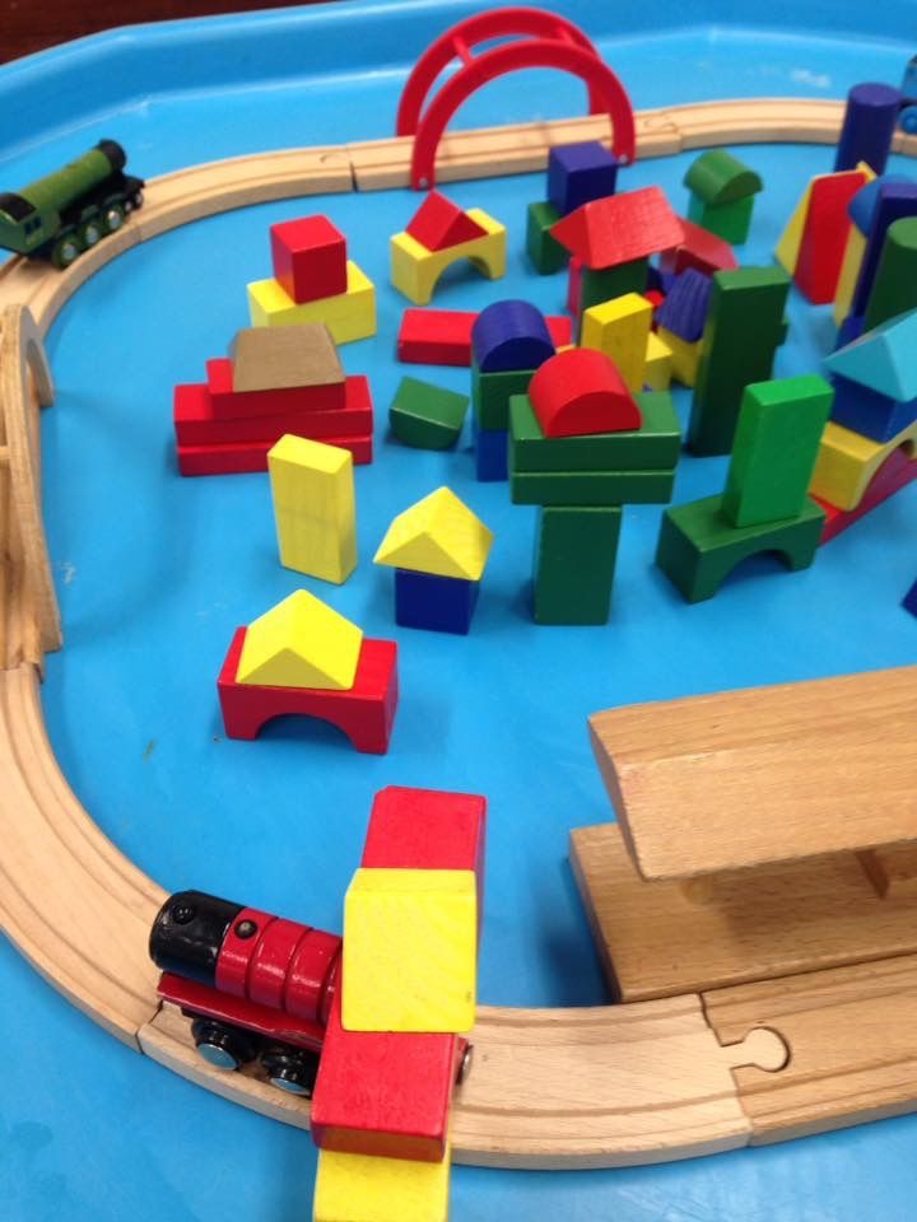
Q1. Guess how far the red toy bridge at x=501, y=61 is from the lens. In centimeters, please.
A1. Around 82.7 cm

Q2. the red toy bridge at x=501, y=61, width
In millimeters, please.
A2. Around 104 mm

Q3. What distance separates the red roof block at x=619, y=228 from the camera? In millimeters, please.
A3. Around 696 mm

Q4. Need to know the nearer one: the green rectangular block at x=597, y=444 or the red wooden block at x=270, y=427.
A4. The green rectangular block

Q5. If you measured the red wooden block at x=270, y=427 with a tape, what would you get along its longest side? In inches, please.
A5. Around 3.1 in

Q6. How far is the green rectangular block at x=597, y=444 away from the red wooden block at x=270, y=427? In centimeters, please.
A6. Around 15.9 cm

